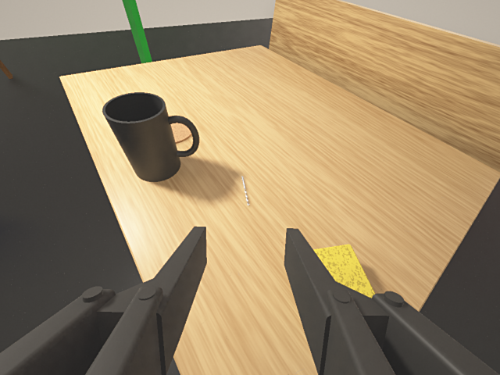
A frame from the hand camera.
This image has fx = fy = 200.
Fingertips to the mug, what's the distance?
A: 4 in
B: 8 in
B: 8 in
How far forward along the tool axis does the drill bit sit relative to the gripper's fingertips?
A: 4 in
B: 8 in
B: 8 in
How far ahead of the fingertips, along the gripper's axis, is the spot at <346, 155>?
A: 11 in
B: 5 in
A: 11 in
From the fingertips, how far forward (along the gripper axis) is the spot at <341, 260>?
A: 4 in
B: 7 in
A: 4 in
